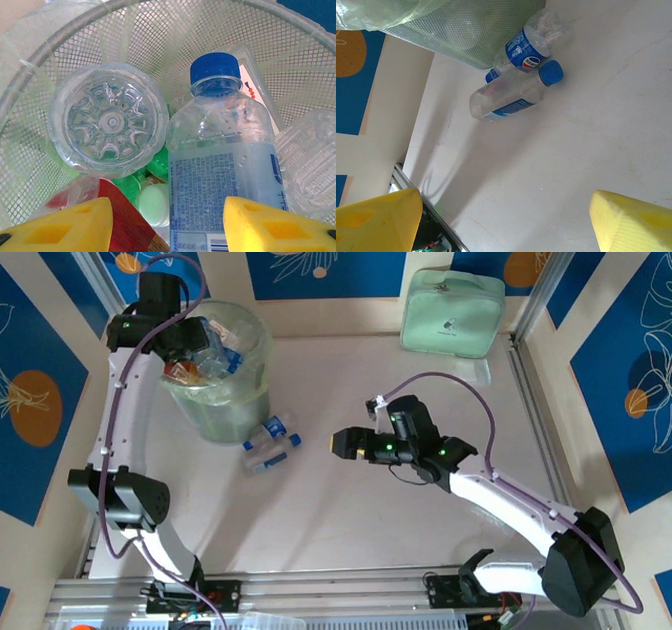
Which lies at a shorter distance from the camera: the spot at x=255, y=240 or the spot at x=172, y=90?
spot at x=255, y=240
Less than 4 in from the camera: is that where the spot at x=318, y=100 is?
No
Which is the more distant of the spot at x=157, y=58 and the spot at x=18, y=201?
spot at x=157, y=58
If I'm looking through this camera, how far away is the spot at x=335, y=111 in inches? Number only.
7.3
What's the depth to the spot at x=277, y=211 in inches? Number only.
3.0
